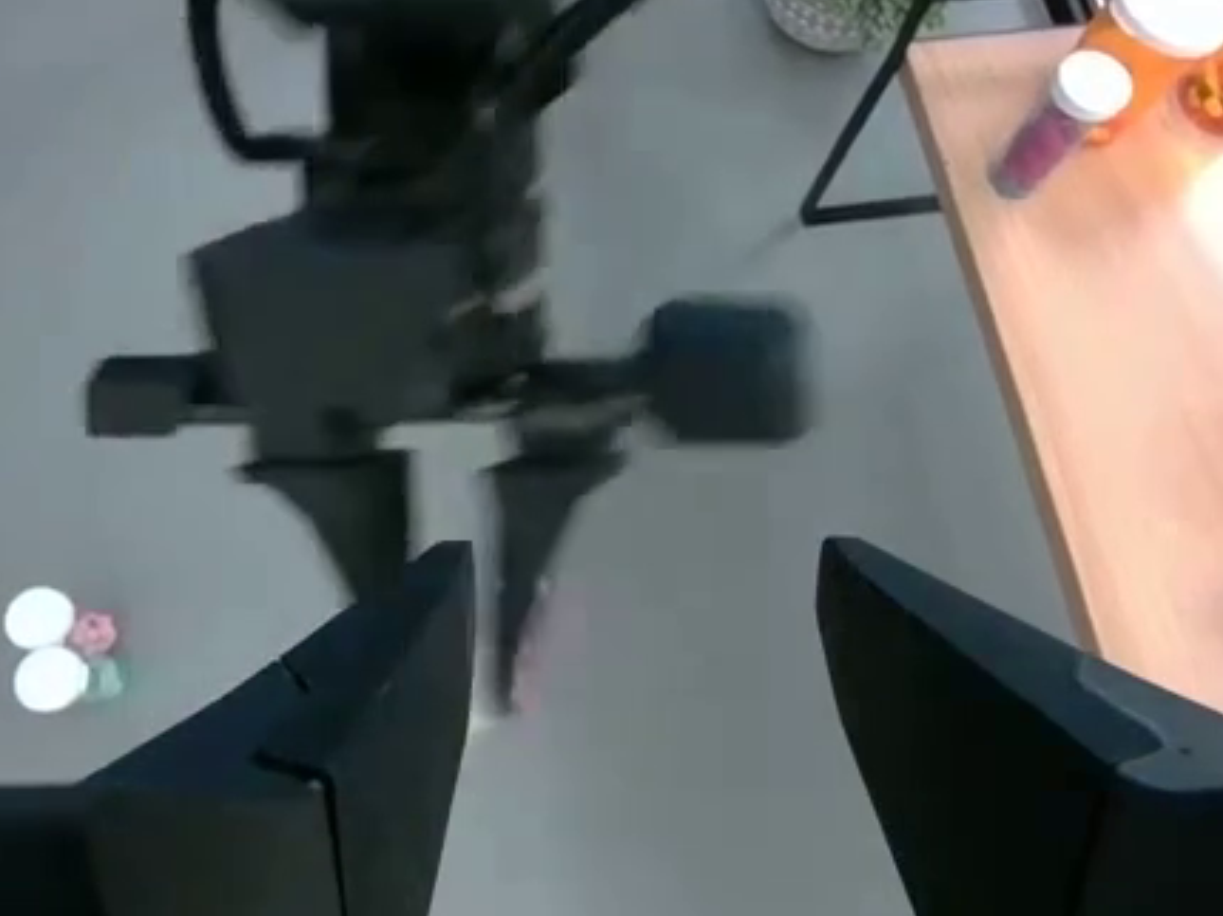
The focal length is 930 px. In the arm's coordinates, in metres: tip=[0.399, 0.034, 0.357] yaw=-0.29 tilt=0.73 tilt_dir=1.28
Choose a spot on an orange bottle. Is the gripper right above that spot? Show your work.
Orange bottle: at (1170, 15)
Going straight down, the gripper lands at: (598, 742)
Offset right in the picture ≈ 0.205 m
Offset up in the picture ≈ 0.244 m
Picture right, in the arm's axes = (cos(yaw), sin(yaw)) = (cos(-0.29), sin(-0.29)) = (0.958, -0.286)
Picture up, in the arm's axes = (-sin(yaw), cos(yaw)) = (0.286, 0.958)
Move = offset right × picture right + offset up × picture up = 0.205 × (0.958, -0.286) + 0.244 × (0.286, 0.958) = (0.266, 0.175) m
Goal = tip + move = (0.399, 0.034) + (0.266, 0.175) = (0.665, 0.209) m
Length of the move = √(0.266² + 0.175²) = 0.318 m
Lined up (within 0.02 m)? 0.318 ≥ 0.02, so no
